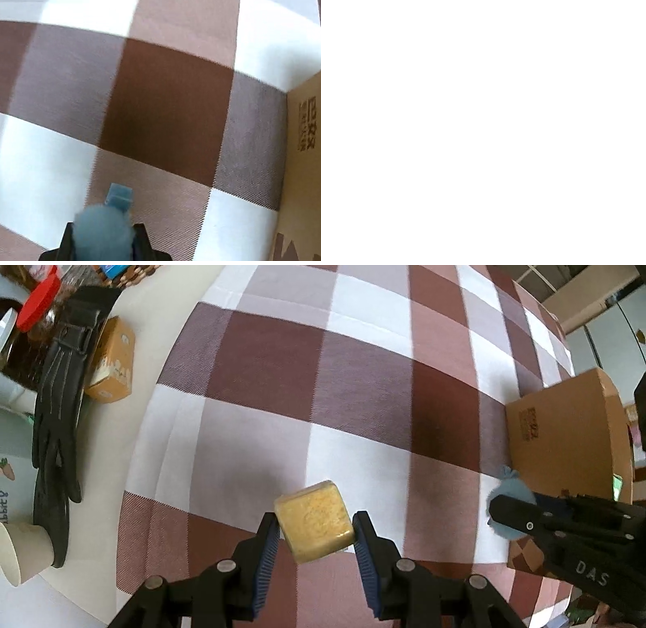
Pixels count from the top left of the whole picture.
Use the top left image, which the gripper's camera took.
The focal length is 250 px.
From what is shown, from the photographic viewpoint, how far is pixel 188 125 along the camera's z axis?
0.609ft

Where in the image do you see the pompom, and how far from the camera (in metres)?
(103, 255), 0.096 metres

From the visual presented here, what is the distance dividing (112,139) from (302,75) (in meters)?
0.164

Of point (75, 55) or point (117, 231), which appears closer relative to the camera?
point (117, 231)

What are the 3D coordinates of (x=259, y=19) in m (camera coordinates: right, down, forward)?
(0.088, -0.095, 0.192)

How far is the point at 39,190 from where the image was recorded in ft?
0.587

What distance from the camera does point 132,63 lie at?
0.192 meters

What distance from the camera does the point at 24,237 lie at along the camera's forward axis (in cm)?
17.3

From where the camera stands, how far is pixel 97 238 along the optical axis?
0.328ft

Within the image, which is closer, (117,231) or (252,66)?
(117,231)

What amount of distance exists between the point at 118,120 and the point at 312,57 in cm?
17.3

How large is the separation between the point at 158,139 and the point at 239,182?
0.223 feet

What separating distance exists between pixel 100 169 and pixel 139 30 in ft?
0.380

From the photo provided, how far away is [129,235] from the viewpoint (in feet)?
0.346

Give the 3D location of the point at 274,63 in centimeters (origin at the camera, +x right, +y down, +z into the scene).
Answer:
(9.4, -5.5, 18.5)

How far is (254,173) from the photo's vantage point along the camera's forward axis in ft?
0.587

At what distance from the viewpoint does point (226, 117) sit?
0.186 meters

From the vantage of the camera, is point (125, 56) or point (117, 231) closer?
point (117, 231)
